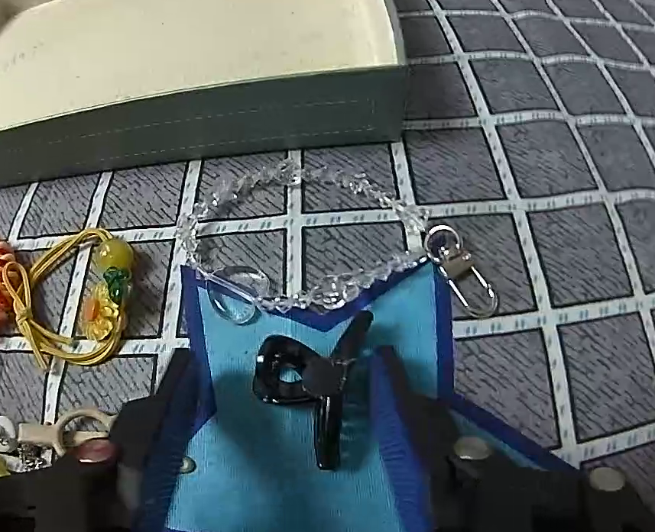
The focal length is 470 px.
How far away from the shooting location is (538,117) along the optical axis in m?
0.18

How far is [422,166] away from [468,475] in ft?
0.39

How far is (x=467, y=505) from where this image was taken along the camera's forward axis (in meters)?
0.07

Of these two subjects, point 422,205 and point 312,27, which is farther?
point 312,27

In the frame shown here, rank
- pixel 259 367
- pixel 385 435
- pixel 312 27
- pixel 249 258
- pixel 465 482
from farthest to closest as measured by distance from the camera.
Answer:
1. pixel 312 27
2. pixel 249 258
3. pixel 259 367
4. pixel 385 435
5. pixel 465 482

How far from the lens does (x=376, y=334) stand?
5.42 inches

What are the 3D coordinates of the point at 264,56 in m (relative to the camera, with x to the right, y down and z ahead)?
(-0.029, -0.100, 0.208)

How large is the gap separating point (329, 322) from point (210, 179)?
7.4 centimetres

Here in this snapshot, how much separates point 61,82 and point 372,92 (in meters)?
0.18

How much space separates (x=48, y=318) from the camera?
145 millimetres

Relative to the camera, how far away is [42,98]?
208mm

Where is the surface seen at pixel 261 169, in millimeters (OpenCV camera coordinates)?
(-25, -36, 172)

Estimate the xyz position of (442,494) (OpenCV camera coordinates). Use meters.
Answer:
(0.020, 0.039, 0.072)

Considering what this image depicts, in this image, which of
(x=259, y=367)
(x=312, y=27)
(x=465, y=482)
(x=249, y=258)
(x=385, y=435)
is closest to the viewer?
(x=465, y=482)

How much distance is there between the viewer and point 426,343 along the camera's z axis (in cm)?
13.5

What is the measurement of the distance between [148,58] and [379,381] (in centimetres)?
20.1

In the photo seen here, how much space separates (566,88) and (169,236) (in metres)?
0.19

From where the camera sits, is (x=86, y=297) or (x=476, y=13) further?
(x=476, y=13)

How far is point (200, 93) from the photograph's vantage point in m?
0.15

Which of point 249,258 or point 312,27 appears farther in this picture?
point 312,27

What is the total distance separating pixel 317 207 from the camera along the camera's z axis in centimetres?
16.2

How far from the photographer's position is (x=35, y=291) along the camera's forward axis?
0.15 m

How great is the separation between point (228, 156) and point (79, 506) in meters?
0.14
